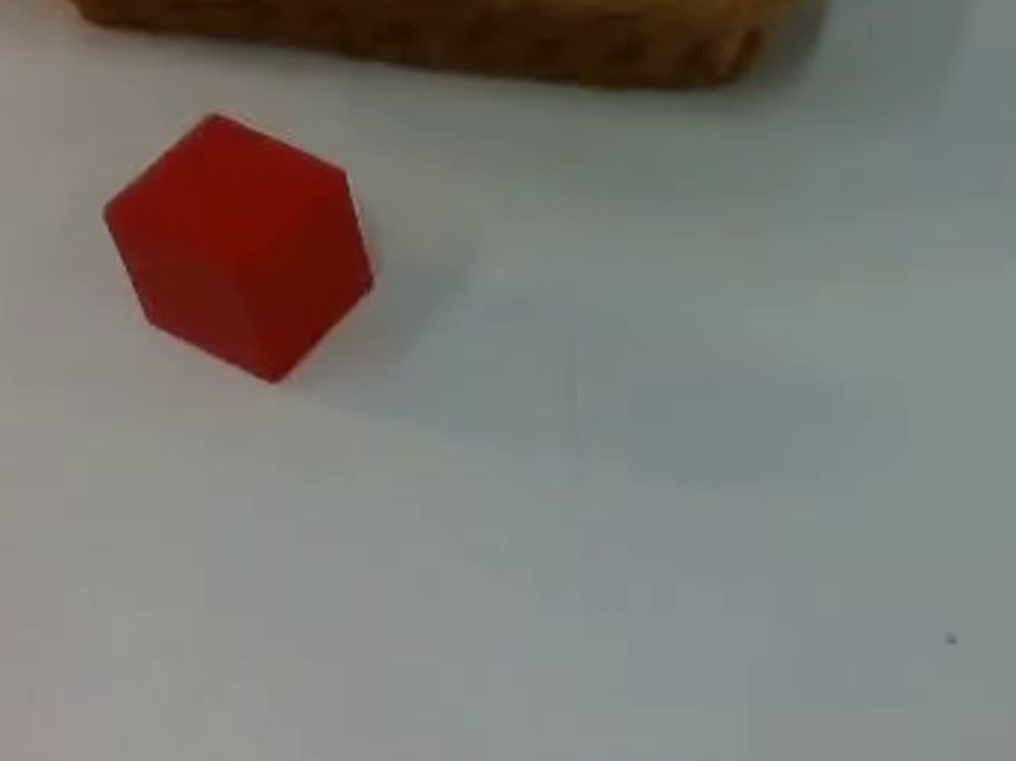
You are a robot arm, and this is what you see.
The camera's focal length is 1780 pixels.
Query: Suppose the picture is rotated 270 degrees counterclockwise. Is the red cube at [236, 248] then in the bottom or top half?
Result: top
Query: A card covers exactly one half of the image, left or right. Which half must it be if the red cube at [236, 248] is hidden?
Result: left
